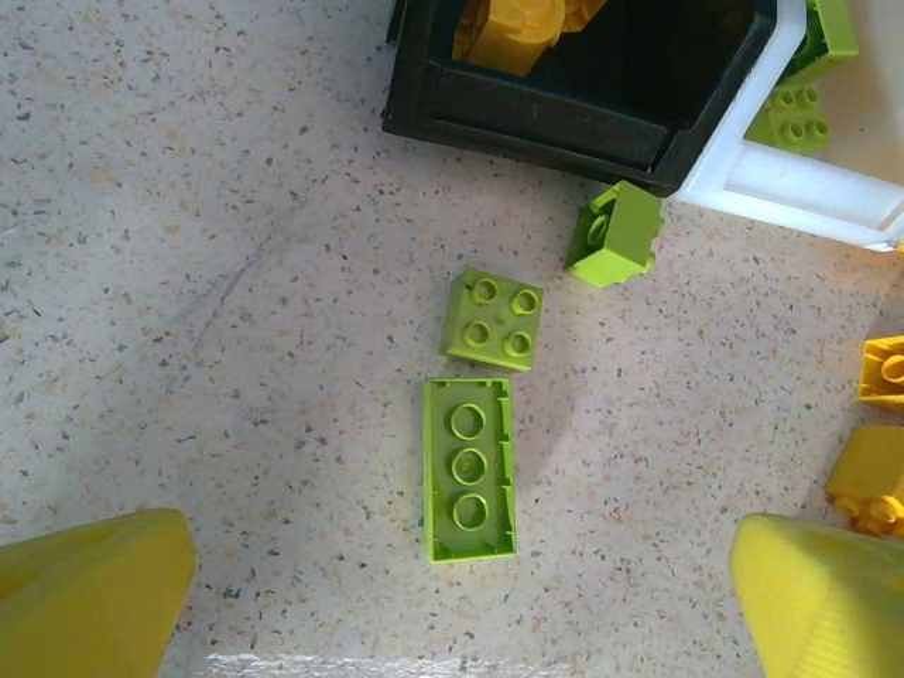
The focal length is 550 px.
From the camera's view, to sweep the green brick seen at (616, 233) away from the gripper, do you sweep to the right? yes
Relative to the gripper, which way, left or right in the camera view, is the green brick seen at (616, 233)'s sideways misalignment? right
